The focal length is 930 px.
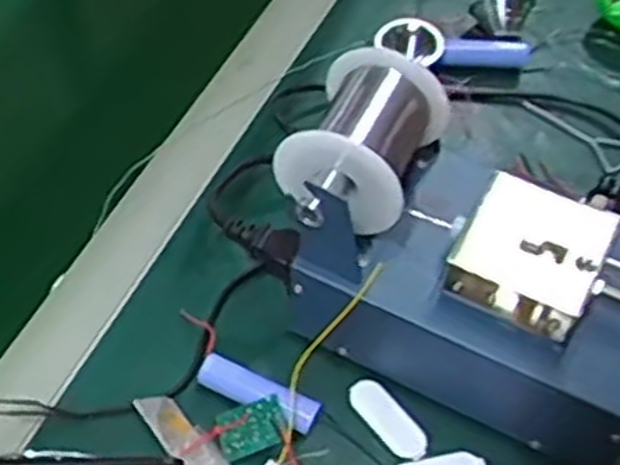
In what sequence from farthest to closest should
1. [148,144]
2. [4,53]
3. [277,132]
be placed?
[4,53] → [148,144] → [277,132]

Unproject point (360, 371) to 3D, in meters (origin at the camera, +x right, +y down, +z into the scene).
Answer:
(0.027, 0.074, 0.505)

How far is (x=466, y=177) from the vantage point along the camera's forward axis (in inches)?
20.50

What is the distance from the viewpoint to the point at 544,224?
0.458 meters

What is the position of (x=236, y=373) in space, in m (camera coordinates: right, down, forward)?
(-0.039, 0.075, 0.494)

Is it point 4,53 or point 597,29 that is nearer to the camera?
point 597,29

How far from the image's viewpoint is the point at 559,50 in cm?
64.3

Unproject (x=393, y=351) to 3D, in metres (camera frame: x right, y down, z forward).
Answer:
(0.043, 0.062, 0.492)

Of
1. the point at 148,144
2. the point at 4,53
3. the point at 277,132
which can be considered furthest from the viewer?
the point at 4,53

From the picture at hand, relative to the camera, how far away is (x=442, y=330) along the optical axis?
0.451 meters

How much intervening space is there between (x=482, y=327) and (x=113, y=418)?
196 millimetres

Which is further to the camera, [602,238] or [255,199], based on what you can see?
[255,199]

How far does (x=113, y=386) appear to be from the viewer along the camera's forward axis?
21.86 inches

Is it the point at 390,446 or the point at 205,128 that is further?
the point at 205,128

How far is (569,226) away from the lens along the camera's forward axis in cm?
45.7

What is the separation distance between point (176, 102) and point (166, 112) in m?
0.016

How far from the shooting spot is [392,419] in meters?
0.493

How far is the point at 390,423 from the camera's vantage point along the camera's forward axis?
19.39 inches

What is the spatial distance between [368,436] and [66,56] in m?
0.893

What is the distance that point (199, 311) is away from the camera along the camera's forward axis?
54.1cm

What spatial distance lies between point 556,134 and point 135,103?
58.8cm

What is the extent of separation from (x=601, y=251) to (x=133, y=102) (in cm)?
72.5

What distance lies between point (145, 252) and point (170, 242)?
0.079ft
